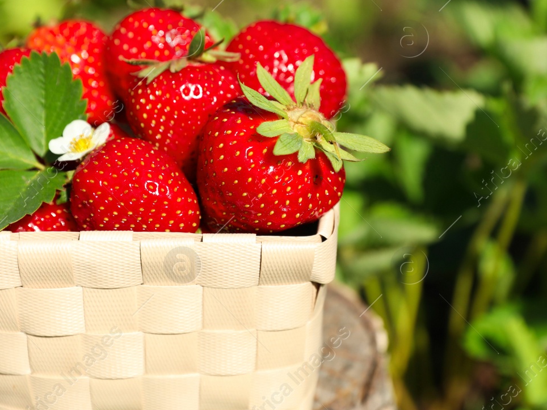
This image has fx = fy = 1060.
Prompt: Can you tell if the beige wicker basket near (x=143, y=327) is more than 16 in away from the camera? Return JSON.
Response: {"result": false}

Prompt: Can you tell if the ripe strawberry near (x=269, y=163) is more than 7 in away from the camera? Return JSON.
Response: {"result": true}

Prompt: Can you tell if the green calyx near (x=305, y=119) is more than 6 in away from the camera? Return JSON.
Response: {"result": true}

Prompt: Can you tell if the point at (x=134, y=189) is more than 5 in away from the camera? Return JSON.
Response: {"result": true}

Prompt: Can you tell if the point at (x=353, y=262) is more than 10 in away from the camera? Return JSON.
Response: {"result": true}

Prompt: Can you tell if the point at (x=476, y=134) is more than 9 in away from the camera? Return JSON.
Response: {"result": true}

